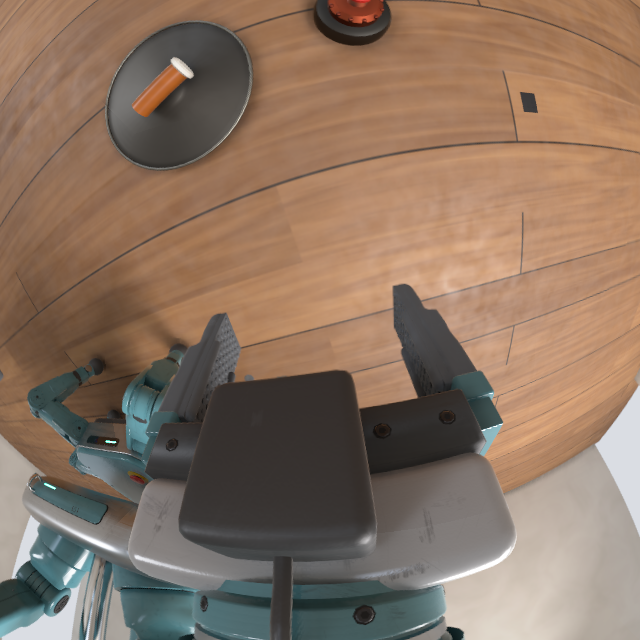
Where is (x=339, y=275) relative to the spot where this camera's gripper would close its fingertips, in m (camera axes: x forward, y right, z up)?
(0.322, 0.039, 0.078)

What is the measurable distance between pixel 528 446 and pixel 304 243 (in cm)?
140.5

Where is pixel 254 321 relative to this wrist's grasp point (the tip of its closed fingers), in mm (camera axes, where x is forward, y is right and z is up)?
(369, -123, -4)

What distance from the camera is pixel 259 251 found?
449 mm

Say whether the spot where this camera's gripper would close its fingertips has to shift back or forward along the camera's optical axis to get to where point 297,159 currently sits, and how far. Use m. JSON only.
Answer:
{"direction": "forward", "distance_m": 0.210}

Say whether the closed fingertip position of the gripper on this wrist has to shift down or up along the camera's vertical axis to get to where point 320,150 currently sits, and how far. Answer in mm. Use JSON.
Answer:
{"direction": "up", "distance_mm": 255}

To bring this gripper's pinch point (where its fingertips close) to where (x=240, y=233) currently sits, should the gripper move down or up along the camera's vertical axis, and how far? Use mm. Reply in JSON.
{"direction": "up", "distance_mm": 143}

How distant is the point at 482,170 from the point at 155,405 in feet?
2.11

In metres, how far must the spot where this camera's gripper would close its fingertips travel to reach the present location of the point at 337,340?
0.41

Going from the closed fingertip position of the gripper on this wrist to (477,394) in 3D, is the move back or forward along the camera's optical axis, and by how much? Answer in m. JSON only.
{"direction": "back", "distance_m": 0.082}

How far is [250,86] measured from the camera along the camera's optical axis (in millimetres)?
287

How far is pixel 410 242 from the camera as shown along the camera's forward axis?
448 mm

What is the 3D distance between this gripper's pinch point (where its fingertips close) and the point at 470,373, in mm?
95

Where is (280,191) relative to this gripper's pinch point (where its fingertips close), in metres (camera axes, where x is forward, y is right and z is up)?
(0.237, -0.057, 0.200)

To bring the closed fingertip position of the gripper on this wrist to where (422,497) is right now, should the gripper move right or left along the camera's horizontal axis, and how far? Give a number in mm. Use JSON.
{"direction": "right", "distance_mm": 27}

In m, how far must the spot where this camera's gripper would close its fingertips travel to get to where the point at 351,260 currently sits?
0.33

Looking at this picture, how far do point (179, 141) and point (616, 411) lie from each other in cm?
259.6

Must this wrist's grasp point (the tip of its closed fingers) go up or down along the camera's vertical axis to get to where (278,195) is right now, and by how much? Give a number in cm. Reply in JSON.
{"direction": "up", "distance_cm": 19.5}

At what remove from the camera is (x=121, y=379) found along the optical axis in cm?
61.7

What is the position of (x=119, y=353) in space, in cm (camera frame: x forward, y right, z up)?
(56.5, -50.8, -8.5)
